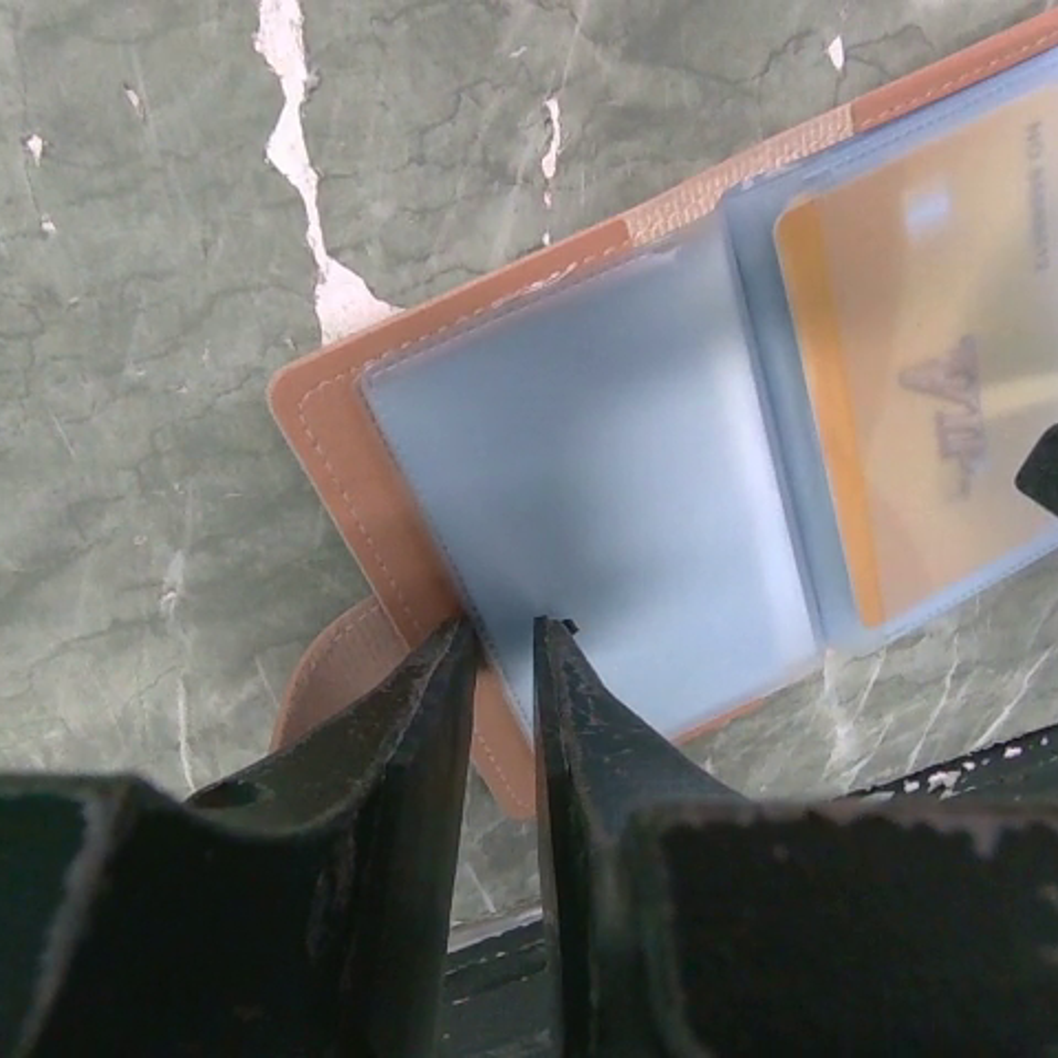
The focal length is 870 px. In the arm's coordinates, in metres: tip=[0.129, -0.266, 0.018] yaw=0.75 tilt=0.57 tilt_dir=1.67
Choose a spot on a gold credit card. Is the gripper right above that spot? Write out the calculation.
Gold credit card: pixel (931, 270)
Where the gripper would land: (521, 613)
Error right in the image: about 0.070 m
Error up in the image: about 0.059 m
Image right, in the arm's axes = (cos(yaw), sin(yaw)) = (cos(0.75), sin(0.75)) = (0.732, 0.682)
Image up, in the arm's axes = (-sin(yaw), cos(yaw)) = (-0.682, 0.732)
Move = error right * image right + error up * image up = 0.070 * (0.732, 0.682) + 0.059 * (-0.682, 0.732) = (0.011, 0.091) m
Target = tip + move = (0.129, -0.266) + (0.011, 0.091) = (0.140, -0.175) m
Length of the move = sqrt(0.011^2 + 0.091^2) = 0.092 m
Lined up (within 0.02 m)? 0.092 >= 0.02, so no
